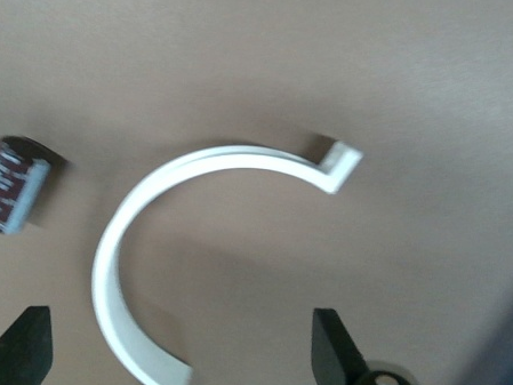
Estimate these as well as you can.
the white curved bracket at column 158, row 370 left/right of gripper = left
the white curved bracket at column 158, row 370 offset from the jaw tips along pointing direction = 9.8 cm
